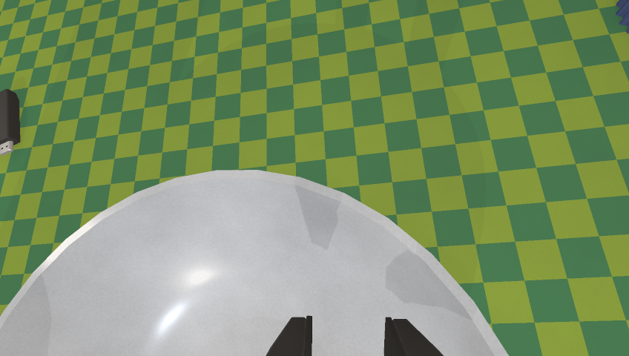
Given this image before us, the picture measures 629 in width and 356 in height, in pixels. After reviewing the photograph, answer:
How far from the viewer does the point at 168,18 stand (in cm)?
21.3

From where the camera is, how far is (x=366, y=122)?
0.163 meters

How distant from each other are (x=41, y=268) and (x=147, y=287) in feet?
0.124

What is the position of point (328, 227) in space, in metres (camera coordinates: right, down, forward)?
(0.005, 0.018, 0.116)

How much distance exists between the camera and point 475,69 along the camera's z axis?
0.160 meters

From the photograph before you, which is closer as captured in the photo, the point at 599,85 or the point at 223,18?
the point at 599,85

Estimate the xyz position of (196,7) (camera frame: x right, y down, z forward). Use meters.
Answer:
(-0.078, -0.113, 0.211)

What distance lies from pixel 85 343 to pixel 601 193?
0.222 m

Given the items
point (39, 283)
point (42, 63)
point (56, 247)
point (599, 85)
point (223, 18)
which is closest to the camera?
point (39, 283)

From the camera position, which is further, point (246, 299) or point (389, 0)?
point (389, 0)

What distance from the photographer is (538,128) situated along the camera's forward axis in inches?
5.73

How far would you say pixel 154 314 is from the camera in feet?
0.462

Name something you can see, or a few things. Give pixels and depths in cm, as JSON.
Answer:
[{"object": "plug", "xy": [9, 121], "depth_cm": 20.3}]

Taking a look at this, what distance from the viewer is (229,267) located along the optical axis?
0.464ft

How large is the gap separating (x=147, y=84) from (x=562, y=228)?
23.2 centimetres

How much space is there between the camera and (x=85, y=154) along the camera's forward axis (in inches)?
7.57

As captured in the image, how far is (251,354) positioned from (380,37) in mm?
172

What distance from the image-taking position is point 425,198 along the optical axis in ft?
0.480
